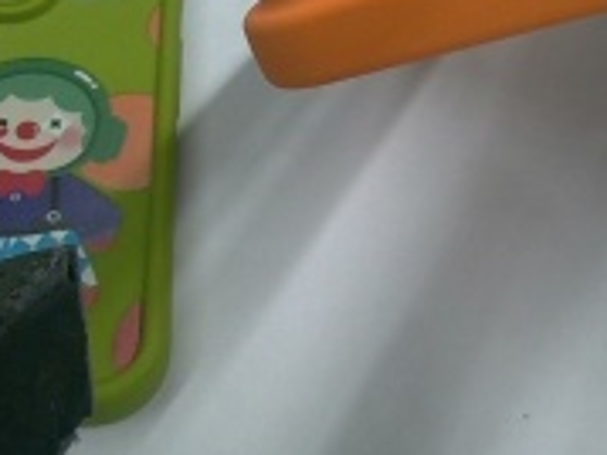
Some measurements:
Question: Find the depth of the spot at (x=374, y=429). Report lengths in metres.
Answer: Depth: 0.175 metres.

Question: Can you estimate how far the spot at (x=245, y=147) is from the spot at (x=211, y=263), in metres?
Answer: It's about 0.037 metres.

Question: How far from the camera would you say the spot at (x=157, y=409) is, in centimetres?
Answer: About 17.5 centimetres.

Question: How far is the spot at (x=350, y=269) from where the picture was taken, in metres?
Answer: 0.195 metres.

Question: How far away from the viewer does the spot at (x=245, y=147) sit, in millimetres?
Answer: The camera is 212 millimetres from the spot at (x=245, y=147).

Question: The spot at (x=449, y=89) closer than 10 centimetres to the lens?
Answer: No

